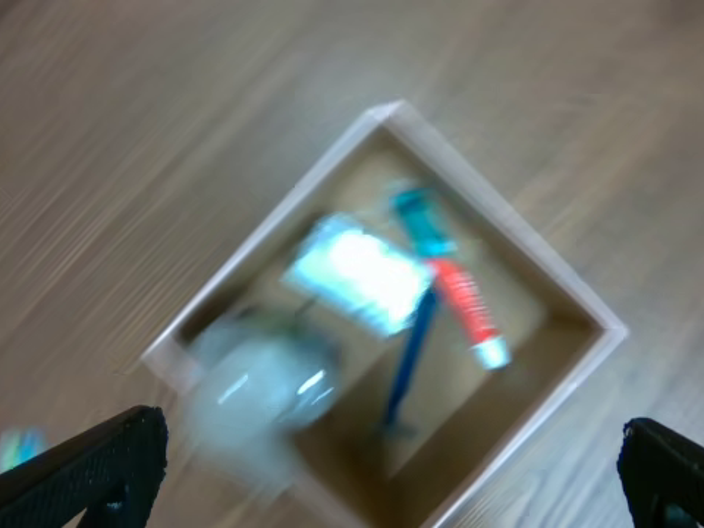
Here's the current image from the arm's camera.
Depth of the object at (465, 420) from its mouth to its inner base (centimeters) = 10.1
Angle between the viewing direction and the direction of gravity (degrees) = 3
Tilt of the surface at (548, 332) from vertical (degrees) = 1
